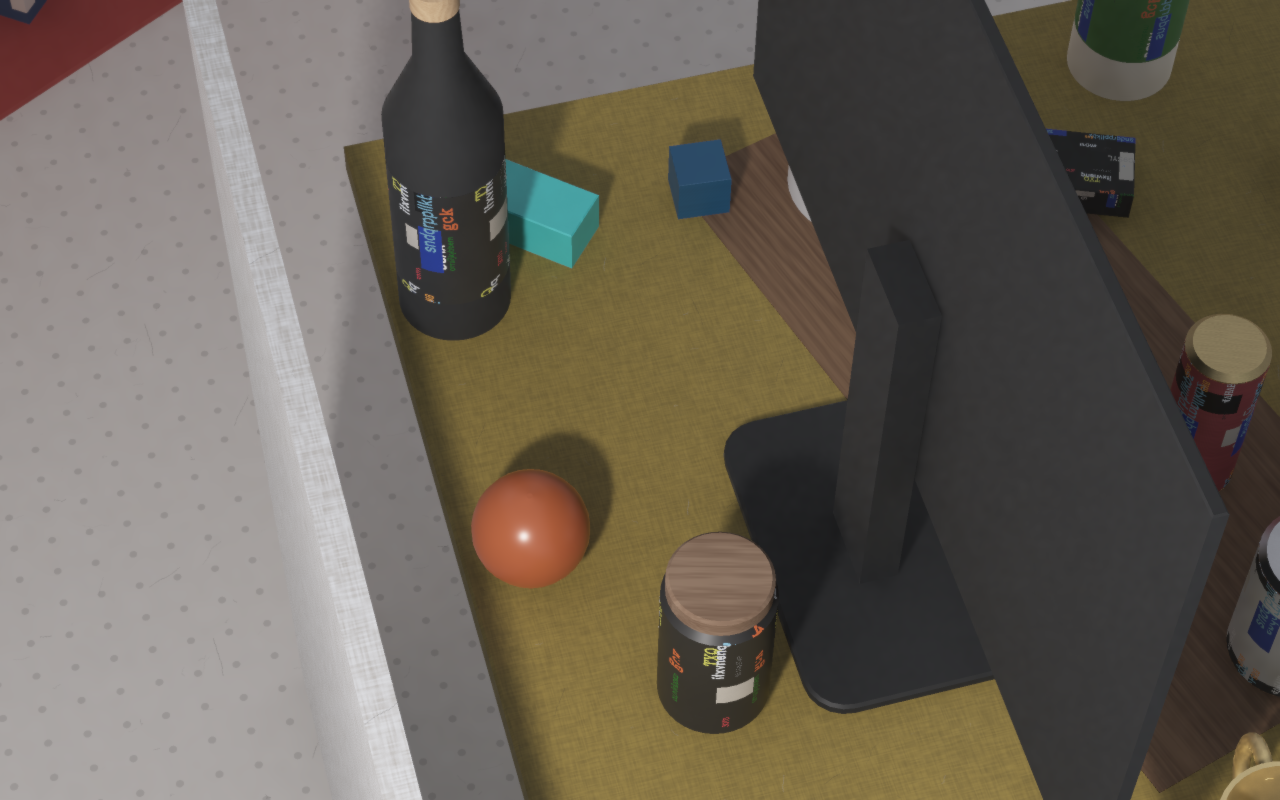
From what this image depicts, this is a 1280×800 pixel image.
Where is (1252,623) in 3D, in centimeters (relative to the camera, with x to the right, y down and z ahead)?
(36.8, 13.4, 164.3)

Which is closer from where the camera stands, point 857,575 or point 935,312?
point 935,312

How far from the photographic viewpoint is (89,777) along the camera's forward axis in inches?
96.56

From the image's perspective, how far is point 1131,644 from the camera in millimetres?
1306

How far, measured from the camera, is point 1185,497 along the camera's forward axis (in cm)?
119.2

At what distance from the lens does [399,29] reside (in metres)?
2.982

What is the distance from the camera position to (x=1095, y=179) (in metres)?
1.886

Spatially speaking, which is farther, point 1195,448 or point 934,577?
point 934,577

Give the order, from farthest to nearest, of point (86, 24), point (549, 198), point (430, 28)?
point (86, 24), point (549, 198), point (430, 28)

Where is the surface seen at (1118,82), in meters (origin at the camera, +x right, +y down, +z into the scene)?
(0.341, -0.226, 1.947)

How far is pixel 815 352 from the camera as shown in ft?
5.997

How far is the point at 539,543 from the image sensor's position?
1.666 metres

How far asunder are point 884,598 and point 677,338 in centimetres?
24.5

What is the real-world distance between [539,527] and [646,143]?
378mm

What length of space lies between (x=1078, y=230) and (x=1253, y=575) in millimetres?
445

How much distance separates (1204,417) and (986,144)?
0.400m

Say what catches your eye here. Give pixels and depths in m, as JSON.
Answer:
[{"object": "ball", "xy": [530, 528], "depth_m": 1.664}, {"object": "jar", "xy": [716, 632], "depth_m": 1.562}]

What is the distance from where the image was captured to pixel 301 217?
9.279 feet
